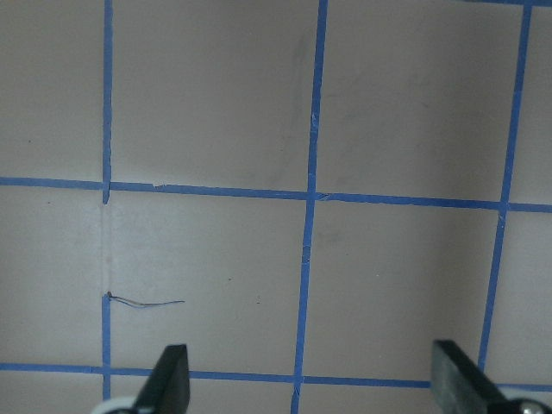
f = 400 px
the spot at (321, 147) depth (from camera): 48.1 cm
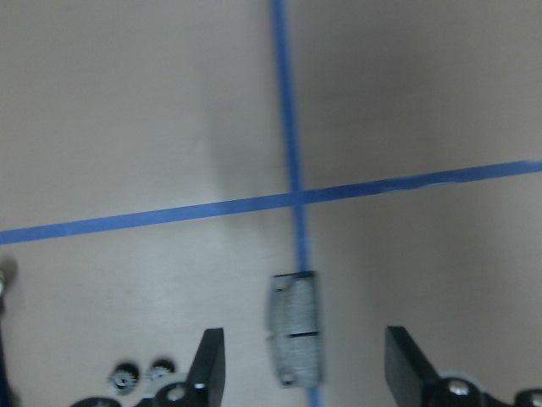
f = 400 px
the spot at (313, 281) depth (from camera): 29.1 cm
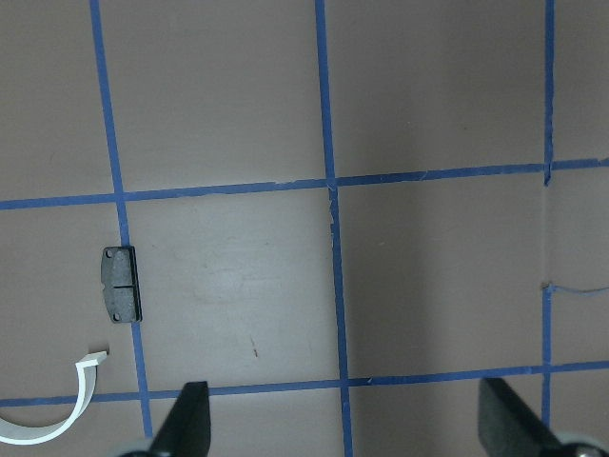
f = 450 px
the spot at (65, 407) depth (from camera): 54.7 cm
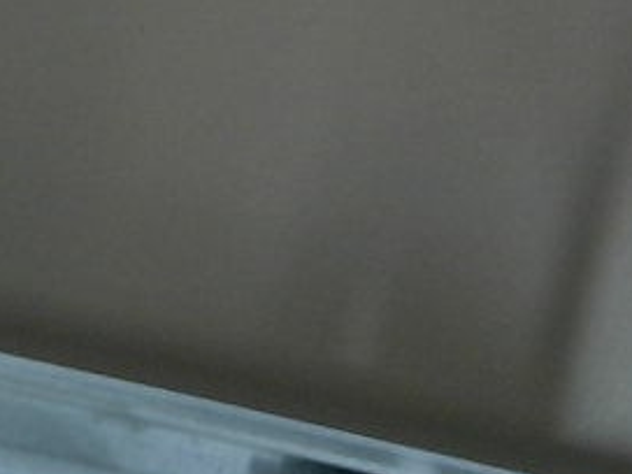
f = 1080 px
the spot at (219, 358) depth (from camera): 15.4 cm
